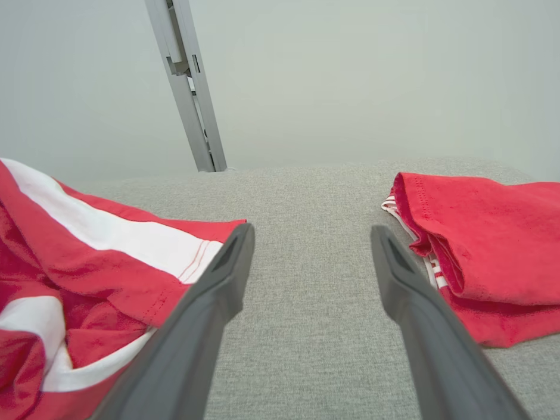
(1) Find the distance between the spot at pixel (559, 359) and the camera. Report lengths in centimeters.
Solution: 16.4
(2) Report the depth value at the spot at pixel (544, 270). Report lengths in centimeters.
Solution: 18.9
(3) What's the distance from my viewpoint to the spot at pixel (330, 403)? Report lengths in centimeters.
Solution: 16.4
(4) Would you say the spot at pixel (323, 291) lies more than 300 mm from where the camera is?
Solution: Nope
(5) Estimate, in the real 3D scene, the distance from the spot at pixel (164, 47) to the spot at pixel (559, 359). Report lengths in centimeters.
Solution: 75.1
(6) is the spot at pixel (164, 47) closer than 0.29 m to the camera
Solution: Nope
